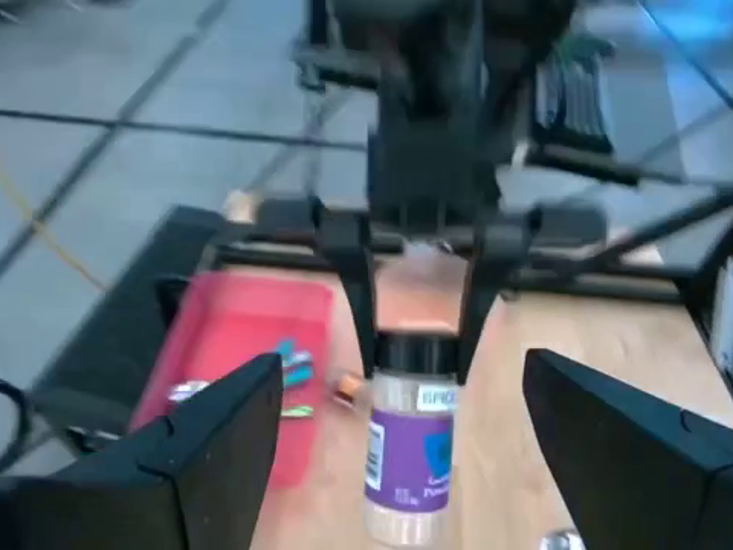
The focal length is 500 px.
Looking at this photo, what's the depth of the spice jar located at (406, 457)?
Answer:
about 25.0 cm
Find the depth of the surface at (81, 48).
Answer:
about 321.9 cm
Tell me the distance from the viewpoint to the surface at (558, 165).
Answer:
about 95.4 cm
